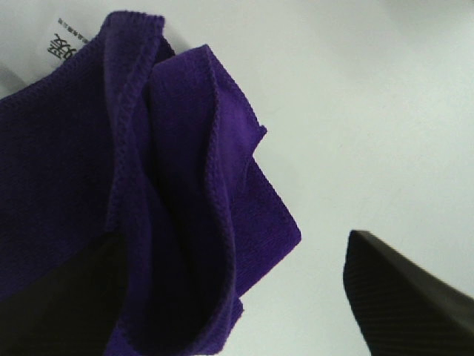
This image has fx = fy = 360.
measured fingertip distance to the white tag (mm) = 132
